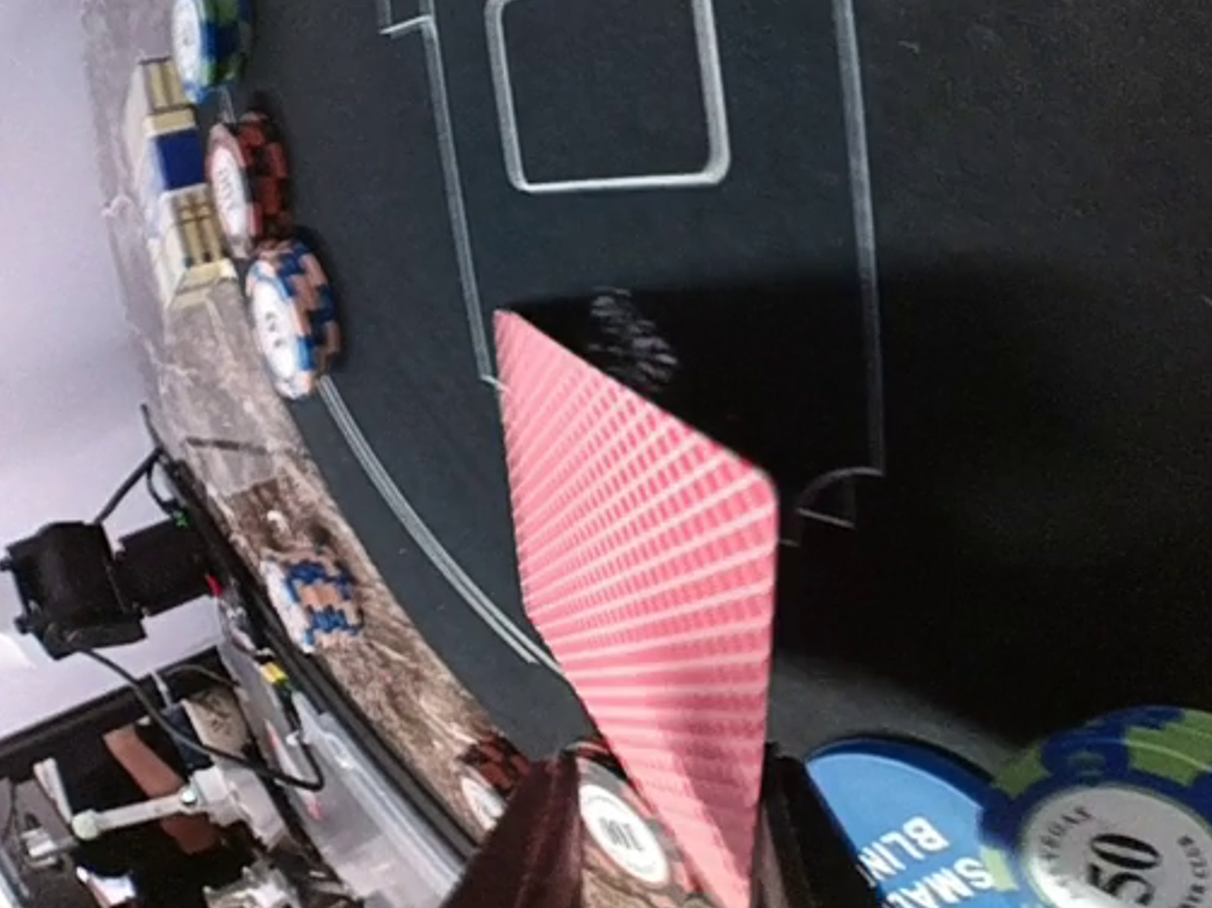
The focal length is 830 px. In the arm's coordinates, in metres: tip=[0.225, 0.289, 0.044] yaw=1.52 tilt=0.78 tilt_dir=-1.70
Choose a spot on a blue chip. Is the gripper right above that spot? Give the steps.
Blue chip: pixel (907, 800)
Going straight down, the gripper lands at: (693, 771)
Gap right in the picture ~ 0.021 m
Gap up in the picture ~ -0.013 m
Picture right, in the arm's axes = (cos(yaw), sin(yaw)) = (cos(1.52), sin(1.52)) = (0.051, 0.999)
Picture up, in the arm's axes = (-sin(yaw), cos(yaw)) = (-0.999, 0.051)
Move = gap right * picture right + gap up * picture up = 0.021 * (0.051, 0.999) + (-0.013) * (-0.999, 0.051) = (0.014, 0.020) m
Target = tip + move = (0.225, 0.289) + (0.014, 0.020) = (0.239, 0.309) m
Distance to move = sqrt(0.014**2 + 0.020**2) = 0.024 m
Lined up (within 0.02 m)? 0.024 >= 0.02, so no
